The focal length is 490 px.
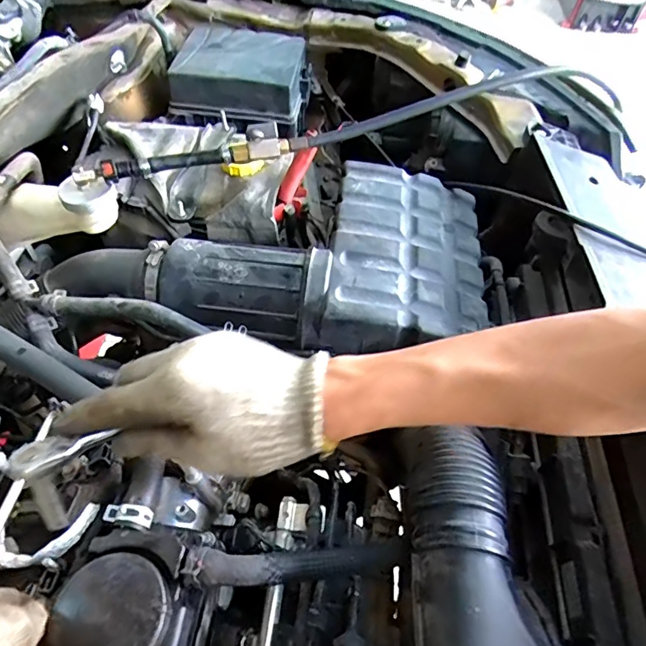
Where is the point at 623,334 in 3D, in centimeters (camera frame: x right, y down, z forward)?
(17.2, 0.6, 28.3)

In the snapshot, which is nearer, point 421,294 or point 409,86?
point 421,294

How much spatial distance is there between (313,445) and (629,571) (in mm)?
322

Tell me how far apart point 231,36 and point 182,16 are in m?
0.090

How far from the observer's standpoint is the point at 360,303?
0.488 m

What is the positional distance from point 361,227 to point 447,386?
30.9 cm

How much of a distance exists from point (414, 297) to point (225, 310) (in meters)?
0.194

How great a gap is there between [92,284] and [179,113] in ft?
1.094

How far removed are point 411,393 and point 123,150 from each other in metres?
0.495

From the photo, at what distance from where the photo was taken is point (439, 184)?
0.624 metres

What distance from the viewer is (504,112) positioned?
692mm

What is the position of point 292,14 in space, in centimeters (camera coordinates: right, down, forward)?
(-4.9, -49.4, 79.0)

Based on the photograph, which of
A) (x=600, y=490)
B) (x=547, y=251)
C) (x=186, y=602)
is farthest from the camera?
(x=547, y=251)

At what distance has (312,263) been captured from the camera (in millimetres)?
503

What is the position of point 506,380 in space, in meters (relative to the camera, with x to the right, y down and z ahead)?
(0.107, 0.033, 0.287)

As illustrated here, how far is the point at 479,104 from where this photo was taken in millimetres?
696

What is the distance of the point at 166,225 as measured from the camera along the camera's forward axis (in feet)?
1.910

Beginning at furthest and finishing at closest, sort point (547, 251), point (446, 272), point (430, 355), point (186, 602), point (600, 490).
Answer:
1. point (547, 251)
2. point (446, 272)
3. point (600, 490)
4. point (186, 602)
5. point (430, 355)

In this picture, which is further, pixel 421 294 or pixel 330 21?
pixel 330 21

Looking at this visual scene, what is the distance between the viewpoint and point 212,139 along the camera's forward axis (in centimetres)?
65.8

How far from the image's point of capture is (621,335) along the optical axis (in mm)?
283

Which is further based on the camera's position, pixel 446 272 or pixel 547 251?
pixel 547 251

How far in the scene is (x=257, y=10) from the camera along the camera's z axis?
0.792 metres
